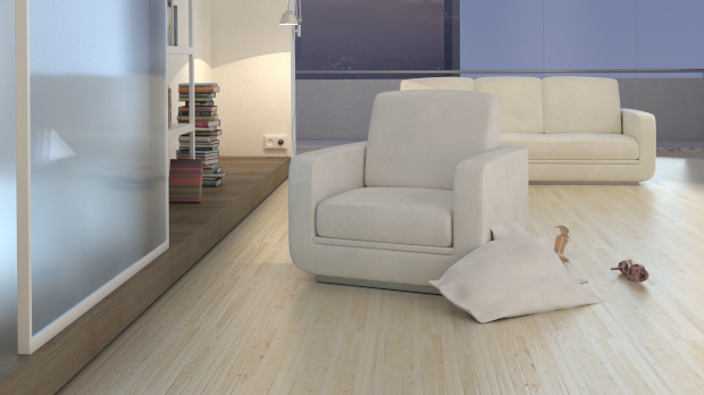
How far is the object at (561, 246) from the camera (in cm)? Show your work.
Edges: (562, 225), (561, 261)
Physical size ≈ 18.5 cm
Size in pixels = √((562 - 561)² + (261 - 225)²) = 36 px
Focal length ≈ 1010 px
Distance from the camera = focal length · physical size / size in pixels = 1010 · 18.5 / 36 = 519.0 cm
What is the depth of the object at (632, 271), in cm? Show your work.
Edges: (612, 266), (644, 281)
Physical size ≈ 16.2 cm
Size in pixels = √((644 - 612)² + (281 - 266)²) = 35 px
Distance from the camera = focal length · physical size / size in pixels = 1010 · 16.2 / 35 = 467.5 cm
